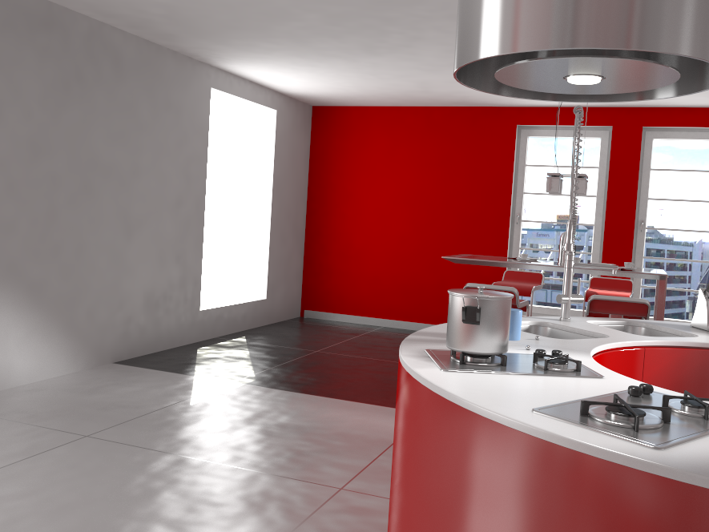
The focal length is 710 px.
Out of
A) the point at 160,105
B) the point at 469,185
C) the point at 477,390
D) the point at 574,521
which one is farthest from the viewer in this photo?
the point at 469,185

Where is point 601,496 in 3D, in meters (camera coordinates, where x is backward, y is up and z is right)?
(-1.31, -0.43, 0.46)

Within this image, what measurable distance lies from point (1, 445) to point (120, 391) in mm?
1195

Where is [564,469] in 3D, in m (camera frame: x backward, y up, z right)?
(-1.37, -0.39, 0.41)

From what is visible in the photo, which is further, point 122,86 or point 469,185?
point 469,185

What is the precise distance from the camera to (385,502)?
3223 mm

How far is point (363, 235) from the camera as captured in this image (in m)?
8.50

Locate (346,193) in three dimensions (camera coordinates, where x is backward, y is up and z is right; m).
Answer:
(-8.56, 0.87, -0.10)

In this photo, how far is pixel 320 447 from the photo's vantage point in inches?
155

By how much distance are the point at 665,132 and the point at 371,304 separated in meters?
3.75

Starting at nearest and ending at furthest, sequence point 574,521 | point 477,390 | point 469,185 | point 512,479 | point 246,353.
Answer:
point 574,521 < point 512,479 < point 477,390 < point 246,353 < point 469,185

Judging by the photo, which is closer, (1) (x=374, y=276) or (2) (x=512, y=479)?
(2) (x=512, y=479)

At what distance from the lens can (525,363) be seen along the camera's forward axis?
206cm

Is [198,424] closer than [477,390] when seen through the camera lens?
No

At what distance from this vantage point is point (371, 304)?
27.9ft

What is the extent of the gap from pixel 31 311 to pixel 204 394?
1307 mm

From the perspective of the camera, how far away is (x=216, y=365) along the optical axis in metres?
5.82

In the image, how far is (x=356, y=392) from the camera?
5191 millimetres

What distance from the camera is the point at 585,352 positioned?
2.32 metres

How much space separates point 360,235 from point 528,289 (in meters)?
2.59

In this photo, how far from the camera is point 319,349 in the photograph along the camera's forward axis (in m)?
6.77

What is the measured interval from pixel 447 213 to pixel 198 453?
5.01 meters

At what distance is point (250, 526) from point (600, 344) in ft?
5.12
